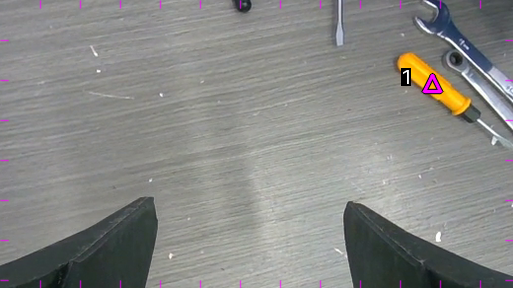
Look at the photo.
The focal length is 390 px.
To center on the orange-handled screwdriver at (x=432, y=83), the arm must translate right.
